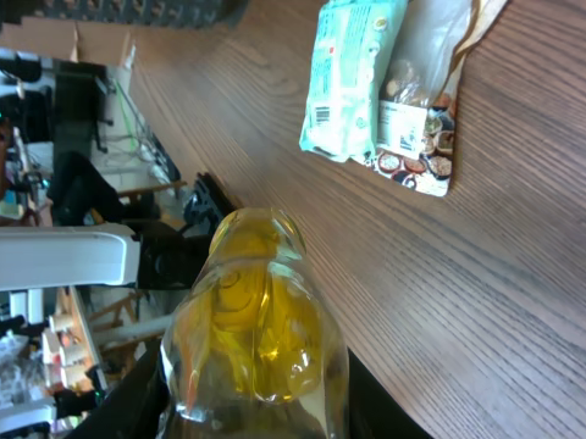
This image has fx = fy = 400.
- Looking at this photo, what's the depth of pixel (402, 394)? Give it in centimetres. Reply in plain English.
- Pixel (402, 394) has a depth from the camera of 37.5 cm.
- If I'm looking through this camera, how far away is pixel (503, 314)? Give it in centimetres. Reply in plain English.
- The depth of pixel (503, 314) is 30.3 cm.
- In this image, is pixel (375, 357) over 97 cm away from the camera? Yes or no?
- No
